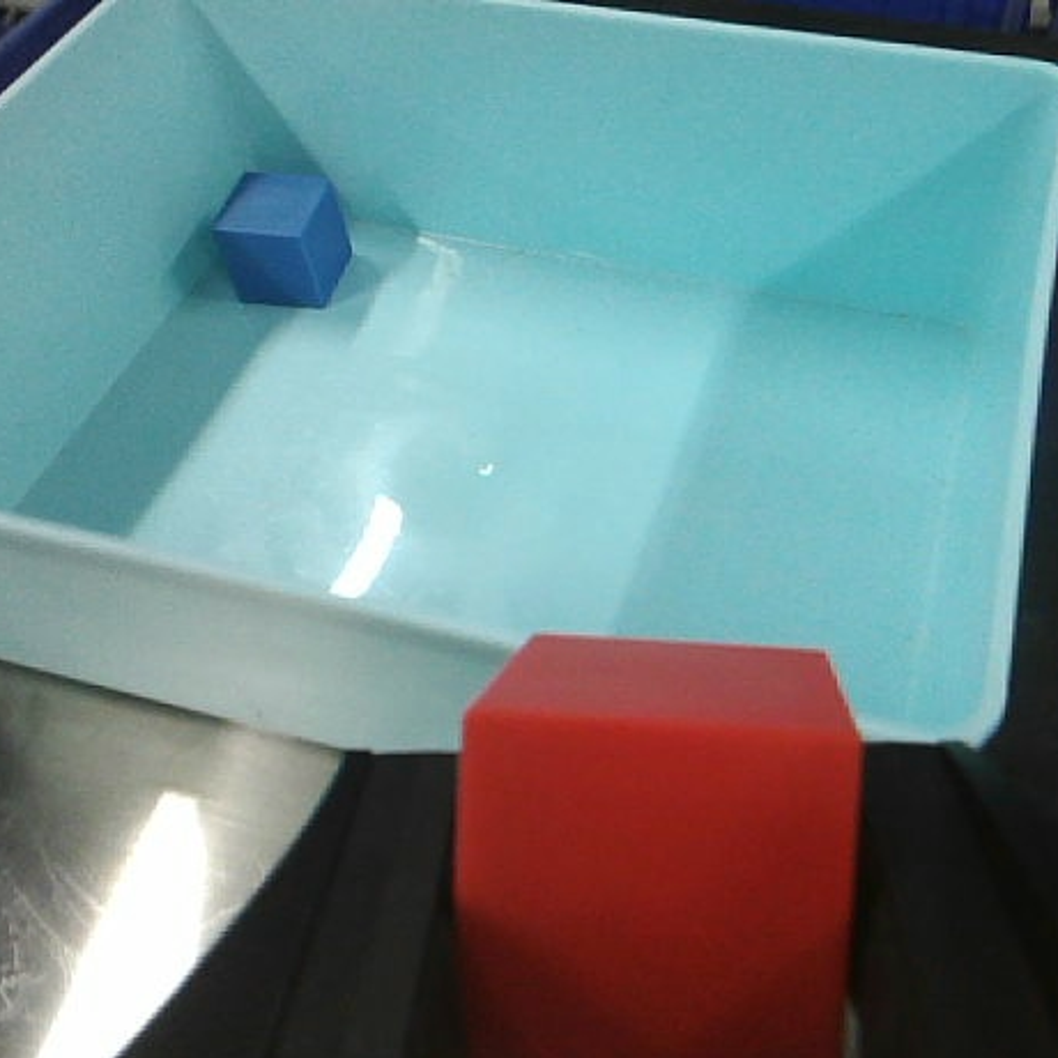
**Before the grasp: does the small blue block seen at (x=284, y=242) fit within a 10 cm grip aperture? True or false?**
True

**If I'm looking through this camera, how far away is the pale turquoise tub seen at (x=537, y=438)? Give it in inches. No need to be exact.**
About 16 in from the camera.

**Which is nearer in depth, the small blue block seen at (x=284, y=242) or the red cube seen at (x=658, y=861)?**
It looks like the red cube is nearer.

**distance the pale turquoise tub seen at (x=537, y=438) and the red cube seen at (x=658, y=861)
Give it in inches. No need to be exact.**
Looks like 12 in.

